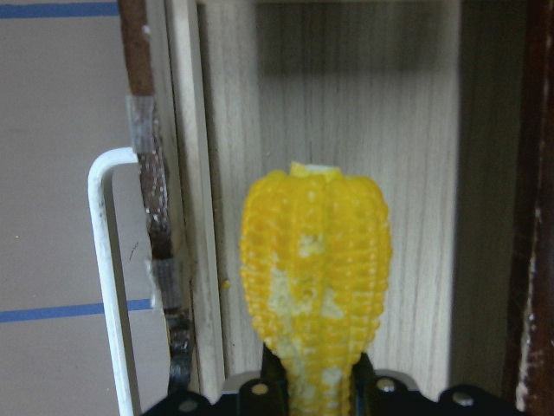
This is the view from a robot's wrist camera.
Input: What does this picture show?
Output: A gripper is holding a yellow, corn-shaped object over an open wooden drawer or box.
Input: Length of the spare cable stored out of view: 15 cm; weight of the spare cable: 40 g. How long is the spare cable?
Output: 15 cm
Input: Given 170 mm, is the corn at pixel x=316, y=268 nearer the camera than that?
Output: Yes
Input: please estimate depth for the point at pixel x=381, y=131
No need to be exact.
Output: 201 mm
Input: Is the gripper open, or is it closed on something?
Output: Closed on something
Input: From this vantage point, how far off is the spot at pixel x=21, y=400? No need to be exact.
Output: 382 mm
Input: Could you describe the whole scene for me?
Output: A yellow object shaped like an ear of corn, with some pale patches, is held up by dark gripper fingers at the bottom of the view. Behind it is the pale wood-grain interior of what looks like an open drawer, with worn dark edges and a white handle on the left. Beyond the handle is a grey-brown surface marked with two blue strips.
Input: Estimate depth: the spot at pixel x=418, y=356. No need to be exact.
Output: 233 mm
